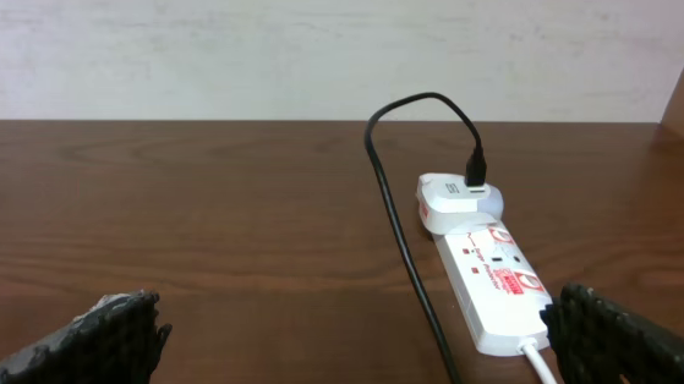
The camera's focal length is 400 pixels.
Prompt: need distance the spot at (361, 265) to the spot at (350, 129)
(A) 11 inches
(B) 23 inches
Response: (A) 11 inches

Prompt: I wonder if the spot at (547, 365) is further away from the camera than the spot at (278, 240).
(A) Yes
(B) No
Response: (B) No

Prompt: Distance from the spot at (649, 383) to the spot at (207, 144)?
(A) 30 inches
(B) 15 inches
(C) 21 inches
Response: (C) 21 inches

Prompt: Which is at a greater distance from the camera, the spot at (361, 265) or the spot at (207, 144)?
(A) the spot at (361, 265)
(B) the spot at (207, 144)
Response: (B) the spot at (207, 144)

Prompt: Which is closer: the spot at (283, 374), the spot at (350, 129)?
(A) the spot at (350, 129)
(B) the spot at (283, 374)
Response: (B) the spot at (283, 374)

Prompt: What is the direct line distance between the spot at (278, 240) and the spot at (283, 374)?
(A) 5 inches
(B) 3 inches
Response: (A) 5 inches

